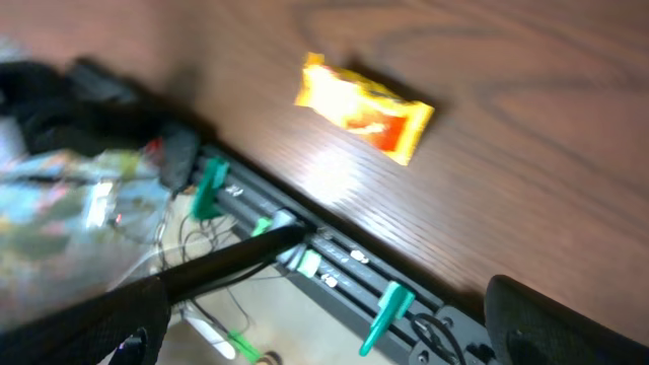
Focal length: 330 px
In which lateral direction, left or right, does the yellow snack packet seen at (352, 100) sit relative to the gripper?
right
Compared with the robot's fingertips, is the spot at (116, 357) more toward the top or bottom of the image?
bottom
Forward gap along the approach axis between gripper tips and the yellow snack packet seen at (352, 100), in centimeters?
20.3 centimeters
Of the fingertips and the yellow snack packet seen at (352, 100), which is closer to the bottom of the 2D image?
the fingertips
